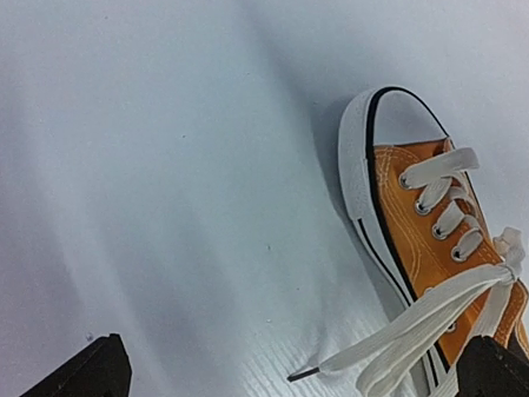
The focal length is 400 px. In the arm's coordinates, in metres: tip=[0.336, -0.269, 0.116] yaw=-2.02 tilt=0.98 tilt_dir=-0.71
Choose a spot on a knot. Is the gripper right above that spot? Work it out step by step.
Knot: at (506, 263)
Spot straight below the gripper: (223, 355)
Offset right in the picture ≈ 0.133 m
Offset up in the picture ≈ 0.041 m
Picture right, in the arm's axes = (cos(yaw), sin(yaw)) = (cos(-2.02), sin(-2.02)) = (-0.434, -0.901)
Picture up, in the arm's axes = (-sin(yaw), cos(yaw)) = (0.901, -0.434)
Move = offset right × picture right + offset up × picture up = 0.133 × (-0.434, -0.901) + 0.041 × (0.901, -0.434) = (-0.021, -0.138) m
Target = tip + move = (0.336, -0.269) + (-0.021, -0.138) = (0.315, -0.407) m
Distance to move = √((-0.021)² + (-0.138)²) = 0.140 m
Lined up (within 0.02 m)? 0.140 ≥ 0.02, so no
